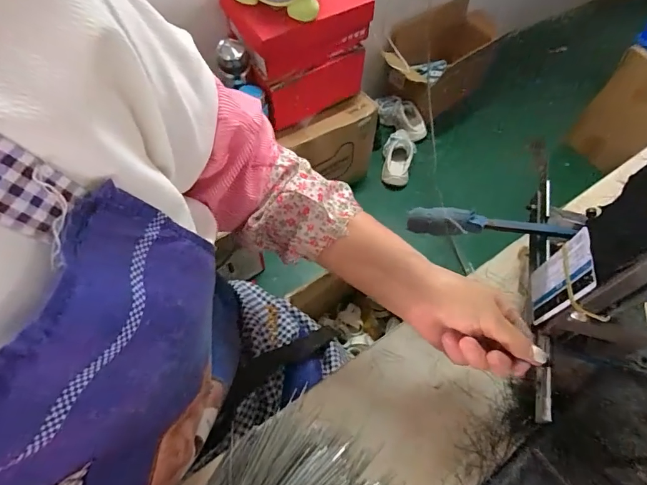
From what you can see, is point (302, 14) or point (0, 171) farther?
point (302, 14)

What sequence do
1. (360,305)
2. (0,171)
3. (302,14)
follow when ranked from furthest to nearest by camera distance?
(360,305)
(302,14)
(0,171)

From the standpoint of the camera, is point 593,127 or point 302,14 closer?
point 302,14

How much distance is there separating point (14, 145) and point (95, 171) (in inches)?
1.19

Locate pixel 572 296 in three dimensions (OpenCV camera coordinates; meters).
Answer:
(0.193, 0.042, 0.297)

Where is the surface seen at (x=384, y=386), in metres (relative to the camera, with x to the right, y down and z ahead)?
(0.062, 0.143, 0.393)

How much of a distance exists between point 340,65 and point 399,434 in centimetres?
95.5

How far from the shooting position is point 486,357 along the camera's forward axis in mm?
319

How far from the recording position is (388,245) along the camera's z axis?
1.134 ft

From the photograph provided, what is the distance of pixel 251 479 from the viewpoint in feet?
1.102

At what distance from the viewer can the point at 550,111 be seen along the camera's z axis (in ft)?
4.534

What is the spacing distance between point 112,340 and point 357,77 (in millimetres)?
1059

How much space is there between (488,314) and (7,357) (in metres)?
0.297

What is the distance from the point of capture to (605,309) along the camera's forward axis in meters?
0.291

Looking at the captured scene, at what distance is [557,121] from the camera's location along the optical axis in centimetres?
139.9

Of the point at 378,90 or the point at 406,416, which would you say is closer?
the point at 406,416

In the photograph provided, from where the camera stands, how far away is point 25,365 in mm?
164

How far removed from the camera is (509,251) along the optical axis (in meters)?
0.477

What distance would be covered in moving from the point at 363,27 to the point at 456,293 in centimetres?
92.6

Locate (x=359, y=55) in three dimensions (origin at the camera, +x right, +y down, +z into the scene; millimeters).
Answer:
(98, -497, 1059)

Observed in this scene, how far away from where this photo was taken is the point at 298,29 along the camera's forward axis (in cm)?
96.8

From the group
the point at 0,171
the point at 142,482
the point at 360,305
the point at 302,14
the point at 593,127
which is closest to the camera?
the point at 0,171

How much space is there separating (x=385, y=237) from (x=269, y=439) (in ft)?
0.691
